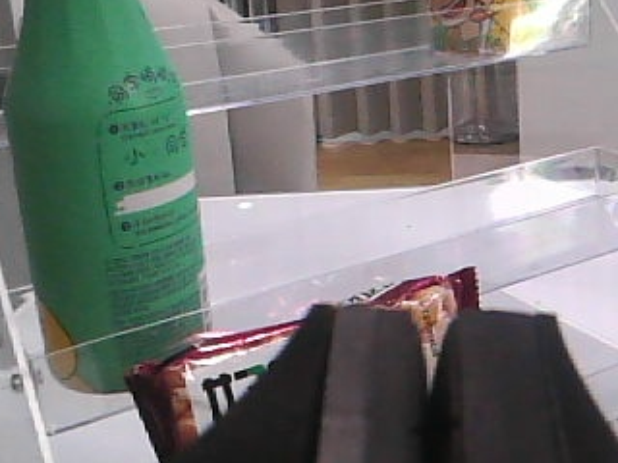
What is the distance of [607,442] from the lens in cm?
8.8

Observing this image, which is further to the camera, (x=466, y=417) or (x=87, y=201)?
(x=87, y=201)

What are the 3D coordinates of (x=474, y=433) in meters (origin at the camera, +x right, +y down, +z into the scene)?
(0.015, 0.019, 0.088)

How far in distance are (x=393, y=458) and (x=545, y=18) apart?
462 millimetres

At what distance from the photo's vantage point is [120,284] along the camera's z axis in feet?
1.22

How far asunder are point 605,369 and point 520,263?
0.476 feet

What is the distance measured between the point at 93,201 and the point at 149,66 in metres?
0.05

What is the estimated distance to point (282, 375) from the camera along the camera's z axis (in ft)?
0.32

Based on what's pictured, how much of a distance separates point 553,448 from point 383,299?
0.977ft

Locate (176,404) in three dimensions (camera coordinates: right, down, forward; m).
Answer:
(-0.045, 0.059, 0.344)

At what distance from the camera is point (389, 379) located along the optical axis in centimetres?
10.0

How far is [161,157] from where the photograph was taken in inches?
14.46

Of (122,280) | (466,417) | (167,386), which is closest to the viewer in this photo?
(466,417)

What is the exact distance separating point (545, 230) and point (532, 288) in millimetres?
235

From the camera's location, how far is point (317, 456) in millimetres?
86

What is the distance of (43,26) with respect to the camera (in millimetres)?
354

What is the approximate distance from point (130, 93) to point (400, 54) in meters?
0.18

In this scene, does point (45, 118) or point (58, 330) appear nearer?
point (45, 118)

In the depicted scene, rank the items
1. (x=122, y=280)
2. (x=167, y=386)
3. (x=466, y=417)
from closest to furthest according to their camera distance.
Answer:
(x=466, y=417)
(x=167, y=386)
(x=122, y=280)

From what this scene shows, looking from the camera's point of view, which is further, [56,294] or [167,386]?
[56,294]

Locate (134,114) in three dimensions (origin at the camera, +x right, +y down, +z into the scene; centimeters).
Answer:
(-6.3, -4.3, 35.7)

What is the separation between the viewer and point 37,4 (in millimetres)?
353

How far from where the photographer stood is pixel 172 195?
0.38 meters
